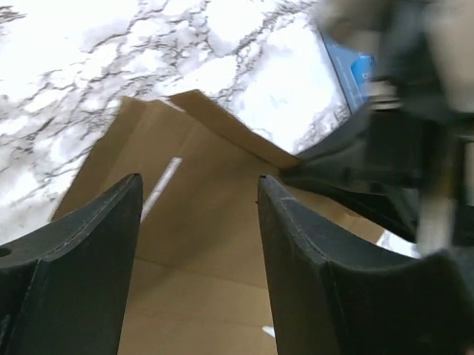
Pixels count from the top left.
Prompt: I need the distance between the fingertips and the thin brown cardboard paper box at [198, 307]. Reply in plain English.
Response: The fingertips are 110 millimeters from the thin brown cardboard paper box.

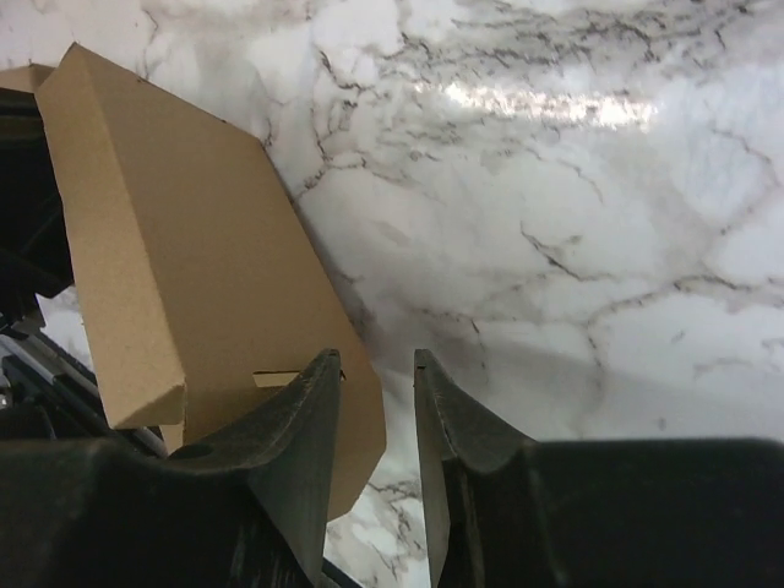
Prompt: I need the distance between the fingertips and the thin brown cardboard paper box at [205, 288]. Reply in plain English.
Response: The fingertips are 54 millimeters from the thin brown cardboard paper box.

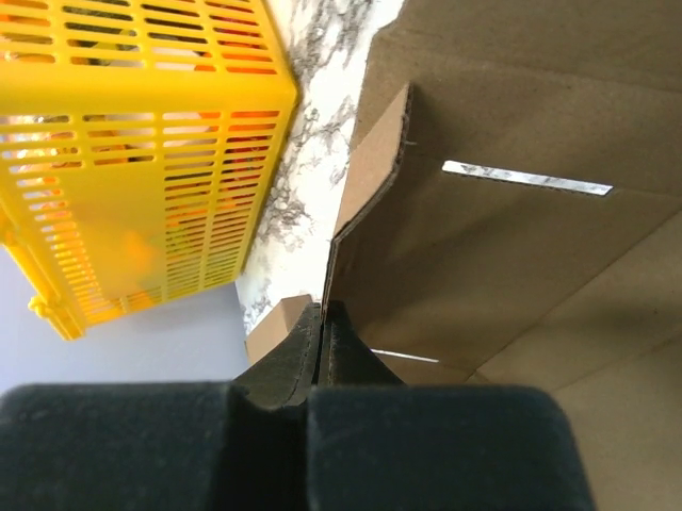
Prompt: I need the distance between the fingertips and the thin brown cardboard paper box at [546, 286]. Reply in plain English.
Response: The fingertips are 81 millimeters from the thin brown cardboard paper box at [546, 286].

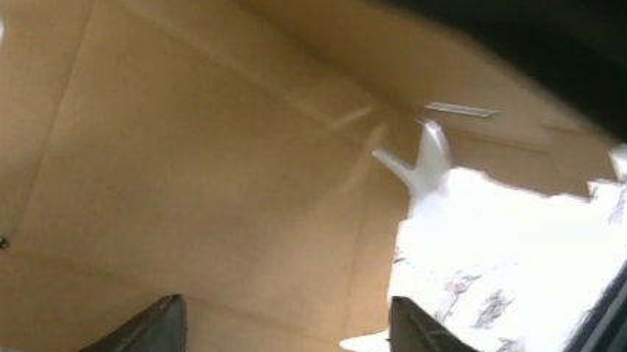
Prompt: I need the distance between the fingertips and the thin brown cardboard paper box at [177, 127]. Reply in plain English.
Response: The fingertips are 75 millimeters from the thin brown cardboard paper box.

